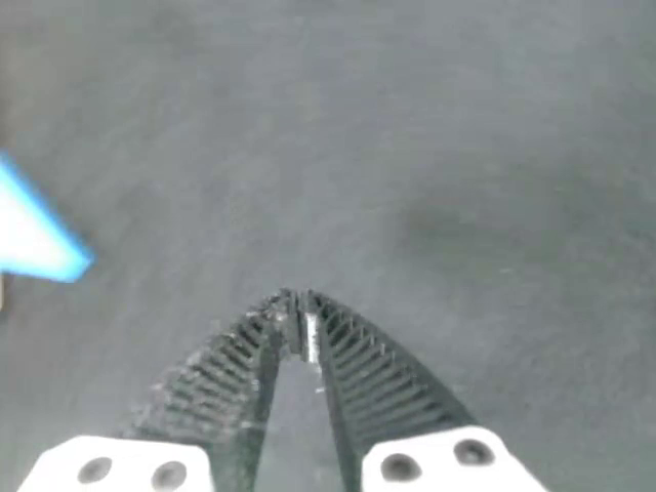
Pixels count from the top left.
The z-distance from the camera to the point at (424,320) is 17.8 cm.
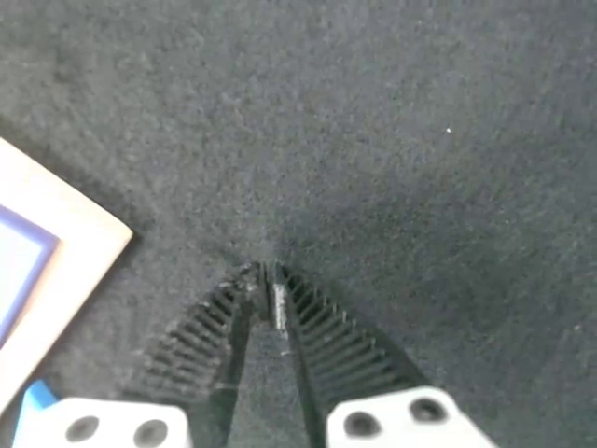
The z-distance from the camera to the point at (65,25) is 11.2 cm.
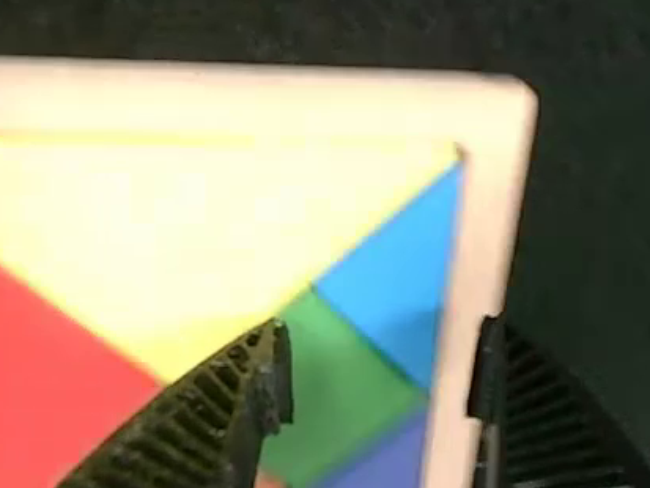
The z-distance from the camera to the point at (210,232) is 13.1 cm.
